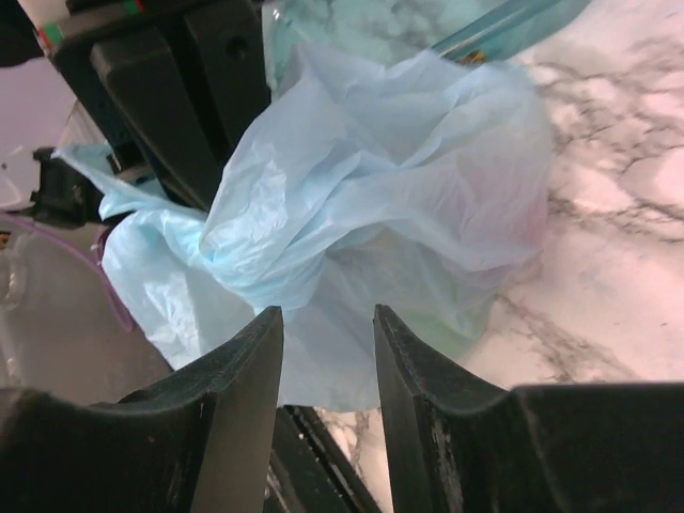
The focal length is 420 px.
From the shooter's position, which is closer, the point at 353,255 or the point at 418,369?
the point at 418,369

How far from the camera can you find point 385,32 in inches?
14.92

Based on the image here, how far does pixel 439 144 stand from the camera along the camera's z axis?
19.6 centimetres

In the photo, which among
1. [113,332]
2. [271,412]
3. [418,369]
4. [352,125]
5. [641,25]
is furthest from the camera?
[113,332]

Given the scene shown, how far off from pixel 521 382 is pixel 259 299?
216 millimetres

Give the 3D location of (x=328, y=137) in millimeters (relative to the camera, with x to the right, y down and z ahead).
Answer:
(-6, -45, 156)

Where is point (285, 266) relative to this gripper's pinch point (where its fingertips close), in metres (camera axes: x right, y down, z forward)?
(-0.016, -0.017, 0.007)

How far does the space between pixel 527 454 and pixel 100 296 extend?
0.716 m

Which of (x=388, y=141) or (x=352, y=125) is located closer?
(x=352, y=125)

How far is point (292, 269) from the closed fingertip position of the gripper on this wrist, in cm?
2.3

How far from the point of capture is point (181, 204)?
0.193 metres

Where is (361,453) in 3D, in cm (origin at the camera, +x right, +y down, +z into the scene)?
(1.5, 17.0, 36.4)

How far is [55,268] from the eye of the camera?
73.8 centimetres

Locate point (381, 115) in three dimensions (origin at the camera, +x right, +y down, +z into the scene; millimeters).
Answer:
(17, -65, 192)

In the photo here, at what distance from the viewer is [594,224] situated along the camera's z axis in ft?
0.905

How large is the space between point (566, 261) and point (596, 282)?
0.074 feet

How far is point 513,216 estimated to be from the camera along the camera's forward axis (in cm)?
21.5

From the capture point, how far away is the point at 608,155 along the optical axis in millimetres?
274

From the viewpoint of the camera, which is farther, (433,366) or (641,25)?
(641,25)

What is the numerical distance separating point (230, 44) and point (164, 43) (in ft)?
0.066

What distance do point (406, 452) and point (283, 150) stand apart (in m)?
0.107

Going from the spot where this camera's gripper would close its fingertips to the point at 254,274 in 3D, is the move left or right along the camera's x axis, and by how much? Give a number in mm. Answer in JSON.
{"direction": "left", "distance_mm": 27}

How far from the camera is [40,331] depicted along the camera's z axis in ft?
2.475

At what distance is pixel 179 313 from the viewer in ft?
0.669

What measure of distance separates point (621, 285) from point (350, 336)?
7.06 inches

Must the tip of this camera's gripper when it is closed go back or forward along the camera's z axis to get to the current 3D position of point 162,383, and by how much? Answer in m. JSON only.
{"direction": "back", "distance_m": 0.067}

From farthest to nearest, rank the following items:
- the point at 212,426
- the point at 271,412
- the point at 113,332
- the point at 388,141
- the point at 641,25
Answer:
the point at 113,332, the point at 641,25, the point at 388,141, the point at 271,412, the point at 212,426
